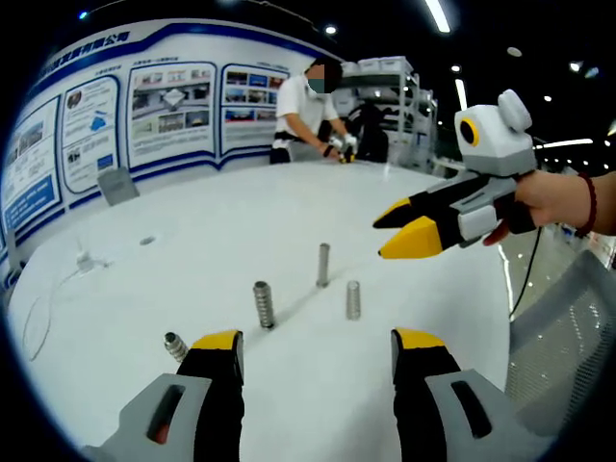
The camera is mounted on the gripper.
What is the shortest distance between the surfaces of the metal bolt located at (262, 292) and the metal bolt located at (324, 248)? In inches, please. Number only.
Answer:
3.1
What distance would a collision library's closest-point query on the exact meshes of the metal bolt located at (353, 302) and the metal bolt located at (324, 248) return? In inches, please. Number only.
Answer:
1.0
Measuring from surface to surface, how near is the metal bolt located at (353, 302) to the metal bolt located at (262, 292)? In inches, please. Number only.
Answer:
3.1
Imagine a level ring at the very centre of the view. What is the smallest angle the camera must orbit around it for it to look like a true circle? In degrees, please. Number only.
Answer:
64
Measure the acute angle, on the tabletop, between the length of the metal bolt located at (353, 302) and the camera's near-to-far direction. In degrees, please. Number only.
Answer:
7
